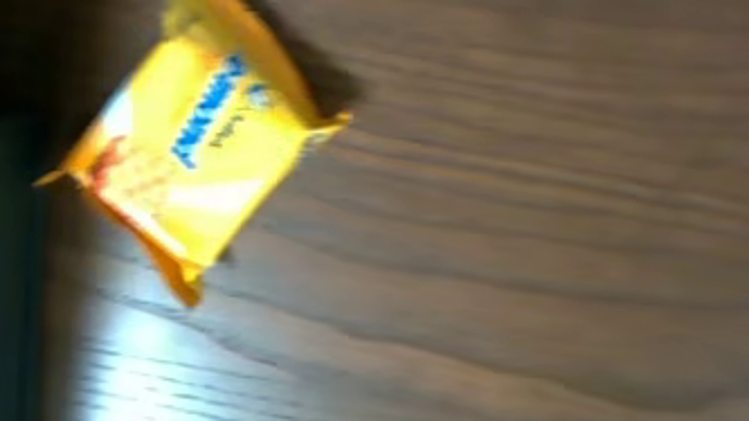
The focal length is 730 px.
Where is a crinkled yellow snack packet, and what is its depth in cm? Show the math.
Location: (201, 133)
Endpoints: (120, 222), (273, 36)
Apparent size = √((273 - 120)² + (222 - 36)²) = 241 px
Actual size ≈ 7.0 cm
Depth = focal length × actual size / apparent size = 730 × 7.0 / 241 = 21.2 cm
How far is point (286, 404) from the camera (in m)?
0.26
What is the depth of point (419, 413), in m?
0.26
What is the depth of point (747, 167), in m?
0.23
